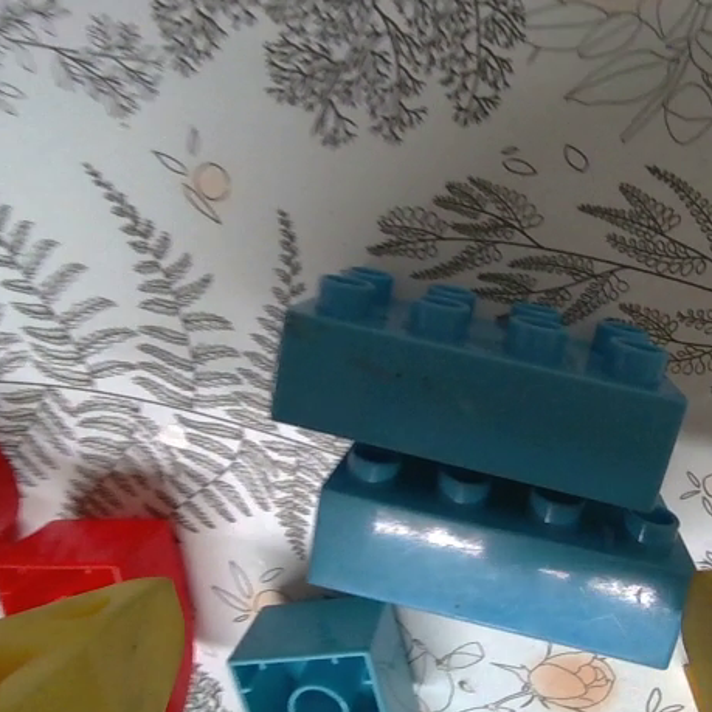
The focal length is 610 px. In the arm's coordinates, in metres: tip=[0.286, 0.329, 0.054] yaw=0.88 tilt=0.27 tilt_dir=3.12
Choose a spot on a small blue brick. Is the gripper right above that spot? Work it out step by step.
Small blue brick: at (320, 683)
Spot straight below the gripper: (441, 571)
Offset right in the picture: about -0.028 m
Offset up in the picture: about -0.036 m
Picture right, in the arm's axes = (cos(yaw), sin(yaw)) = (cos(0.88), sin(0.88)) = (0.637, 0.771)
Picture up, in the arm's axes = (-sin(yaw), cos(yaw)) = (-0.771, 0.637)
Move = offset right * picture right + offset up * picture up = -0.028 * (0.637, 0.771) + (-0.036) * (-0.771, 0.637) = (0.010, -0.045) m
New position = tip + move = (0.286, 0.329) + (0.010, -0.045) = (0.296, 0.284) m
Distance to move = sqrt(0.010^2 + (-0.045)^2) = 0.046 m
Lined up (within 0.02 m)? 0.046 >= 0.02, so no
